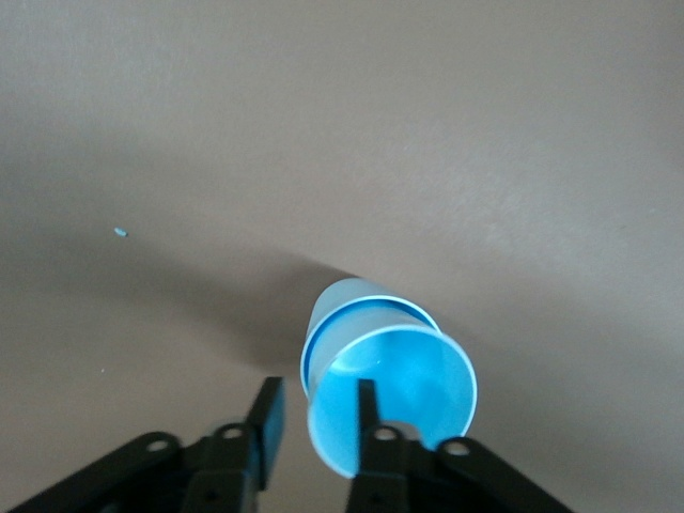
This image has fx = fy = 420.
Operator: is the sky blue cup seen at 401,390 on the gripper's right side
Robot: Yes.
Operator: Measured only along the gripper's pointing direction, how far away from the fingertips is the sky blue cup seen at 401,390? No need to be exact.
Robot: 6 cm.
